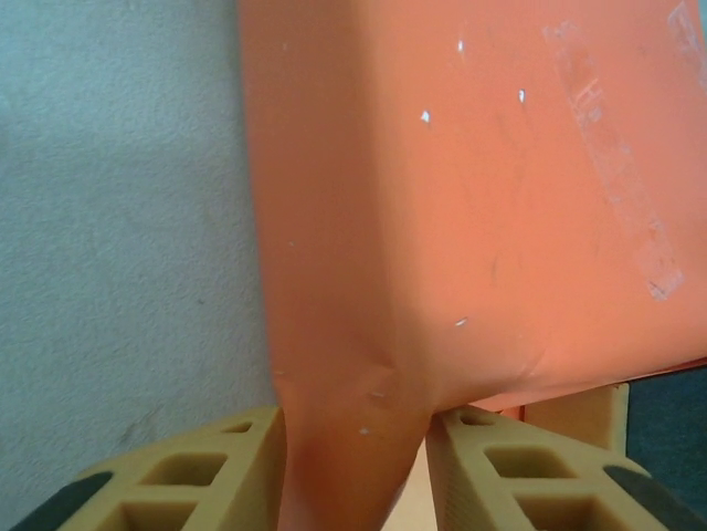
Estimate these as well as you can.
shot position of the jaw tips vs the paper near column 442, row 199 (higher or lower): Lower
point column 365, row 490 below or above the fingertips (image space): Below
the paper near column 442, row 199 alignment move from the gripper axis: Right 1.5 centimetres / up 4.9 centimetres
